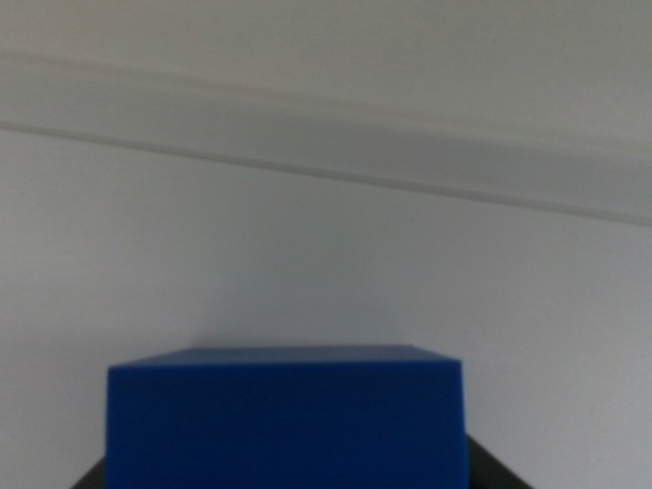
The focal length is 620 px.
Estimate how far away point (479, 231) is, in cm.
15.0
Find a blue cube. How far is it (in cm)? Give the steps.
Position in the image: (286, 421)
Opposite edges: (106, 419), (464, 419)
Span in pixels = 464 − 106 = 358 px
Real span ≈ 5.1 cm
Distance = focal length × real span / span in pixels = 620 × 5.1 / 358 = 8.8 cm
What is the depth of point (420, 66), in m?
0.154
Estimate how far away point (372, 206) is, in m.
0.151
